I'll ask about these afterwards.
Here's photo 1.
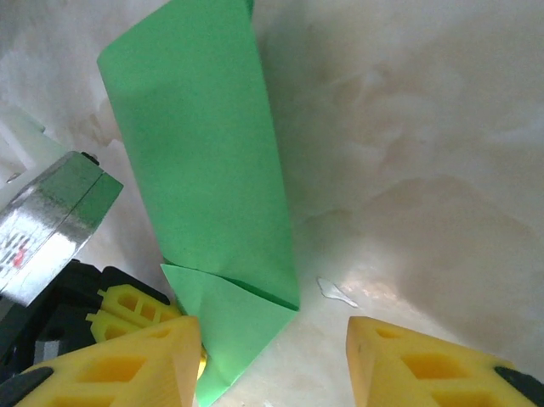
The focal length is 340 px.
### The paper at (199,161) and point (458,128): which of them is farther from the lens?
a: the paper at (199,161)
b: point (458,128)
a: the paper at (199,161)

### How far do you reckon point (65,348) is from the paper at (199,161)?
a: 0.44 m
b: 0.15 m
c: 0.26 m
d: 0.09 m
d: 0.09 m

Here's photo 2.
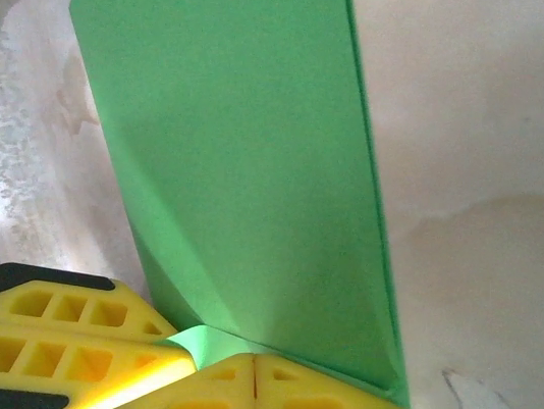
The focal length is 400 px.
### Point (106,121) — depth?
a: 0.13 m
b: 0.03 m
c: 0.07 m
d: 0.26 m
a: 0.13 m

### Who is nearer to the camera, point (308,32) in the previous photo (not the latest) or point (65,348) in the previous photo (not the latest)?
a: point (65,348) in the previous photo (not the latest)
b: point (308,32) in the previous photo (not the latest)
b: point (308,32) in the previous photo (not the latest)

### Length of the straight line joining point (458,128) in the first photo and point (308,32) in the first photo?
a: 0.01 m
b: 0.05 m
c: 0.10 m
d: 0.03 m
b: 0.05 m

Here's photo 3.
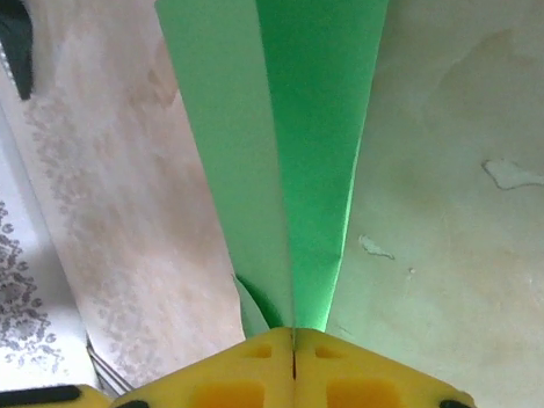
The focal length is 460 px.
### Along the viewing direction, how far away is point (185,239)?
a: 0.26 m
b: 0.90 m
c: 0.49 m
a: 0.26 m

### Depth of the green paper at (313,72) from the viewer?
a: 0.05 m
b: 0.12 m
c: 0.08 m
b: 0.12 m

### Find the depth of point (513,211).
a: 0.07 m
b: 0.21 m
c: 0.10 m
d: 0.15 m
c: 0.10 m

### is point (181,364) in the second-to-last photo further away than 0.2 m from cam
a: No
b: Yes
a: No

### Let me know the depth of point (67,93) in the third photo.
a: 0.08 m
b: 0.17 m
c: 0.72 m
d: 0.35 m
d: 0.35 m

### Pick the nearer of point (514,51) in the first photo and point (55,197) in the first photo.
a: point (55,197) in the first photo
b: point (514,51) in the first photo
b: point (514,51) in the first photo

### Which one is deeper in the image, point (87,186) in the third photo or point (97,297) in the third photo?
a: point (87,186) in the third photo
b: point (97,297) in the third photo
b: point (97,297) in the third photo

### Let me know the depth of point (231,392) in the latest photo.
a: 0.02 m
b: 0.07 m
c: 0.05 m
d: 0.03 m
b: 0.07 m

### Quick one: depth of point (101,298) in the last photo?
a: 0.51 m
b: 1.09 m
a: 0.51 m

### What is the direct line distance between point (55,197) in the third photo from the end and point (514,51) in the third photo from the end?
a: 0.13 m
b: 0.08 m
a: 0.13 m

